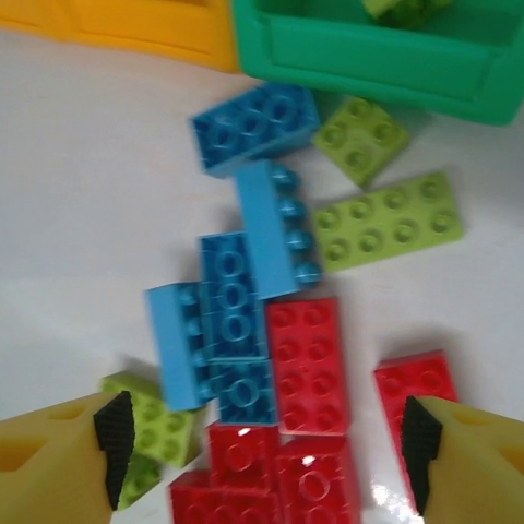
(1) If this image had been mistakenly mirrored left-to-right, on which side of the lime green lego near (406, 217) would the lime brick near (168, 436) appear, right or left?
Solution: Right
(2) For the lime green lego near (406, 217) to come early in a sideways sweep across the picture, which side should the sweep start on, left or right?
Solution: Right
